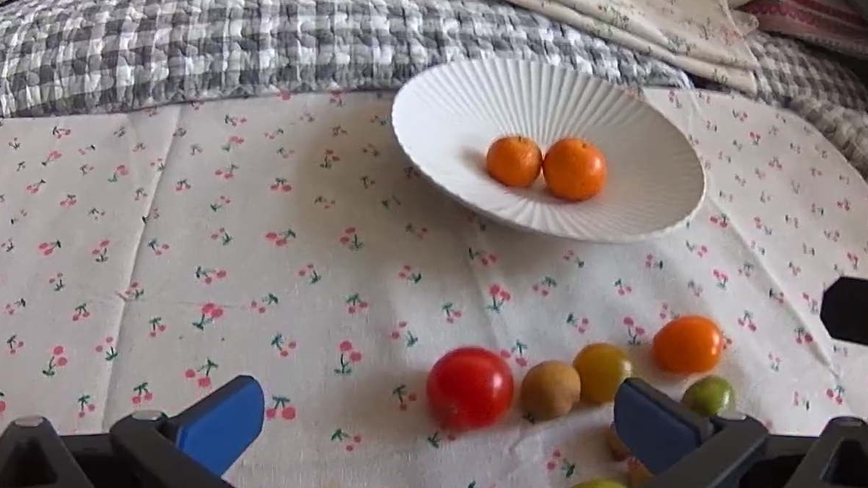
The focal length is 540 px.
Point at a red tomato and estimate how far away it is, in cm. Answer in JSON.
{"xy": [472, 384], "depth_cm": 21.8}
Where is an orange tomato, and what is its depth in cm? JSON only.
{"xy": [573, 163], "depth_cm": 33.3}
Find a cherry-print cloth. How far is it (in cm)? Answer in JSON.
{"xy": [111, 265], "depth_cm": 27.1}
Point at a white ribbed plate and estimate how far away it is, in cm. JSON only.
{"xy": [451, 111], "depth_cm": 37.8}
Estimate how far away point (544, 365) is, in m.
0.239
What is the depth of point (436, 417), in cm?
23.2
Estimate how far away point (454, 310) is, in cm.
27.9
